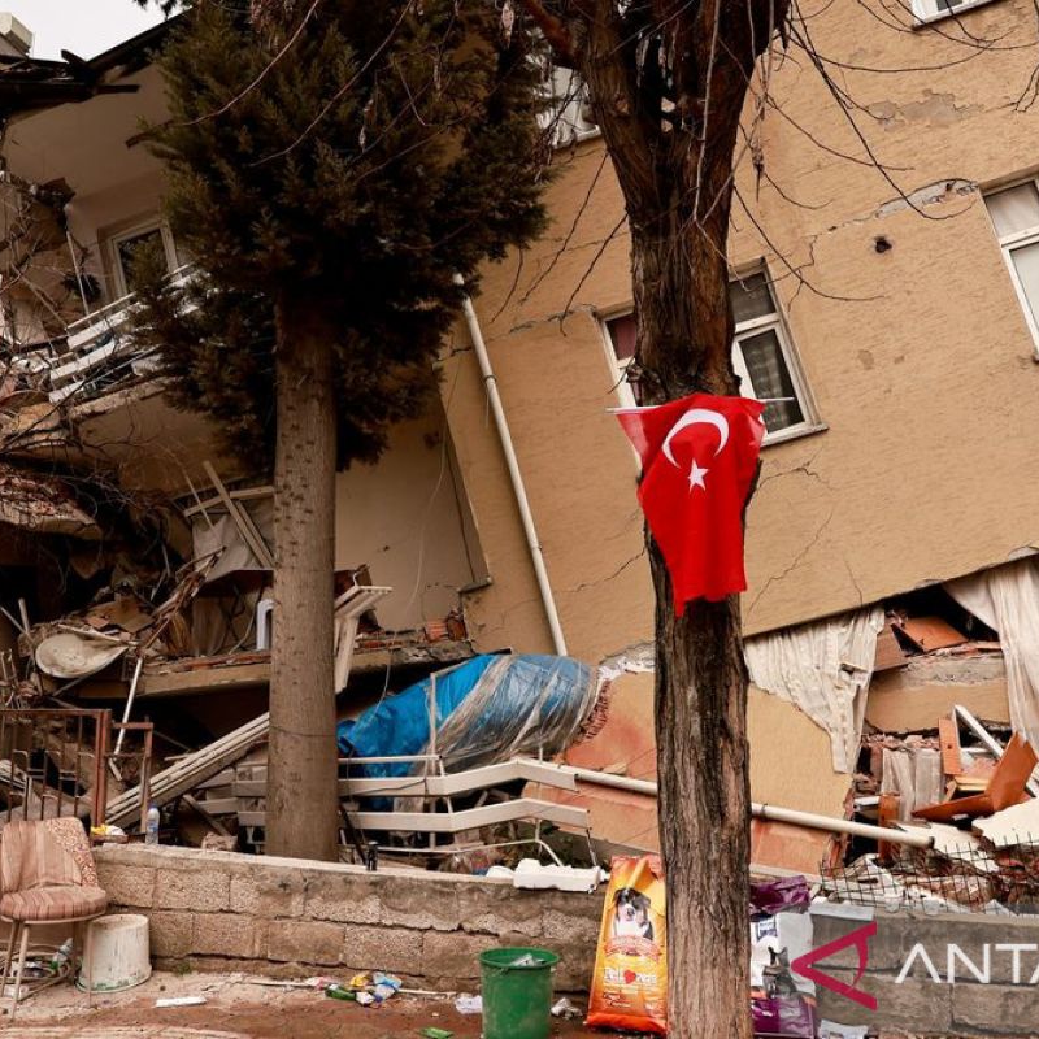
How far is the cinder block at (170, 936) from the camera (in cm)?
622.7
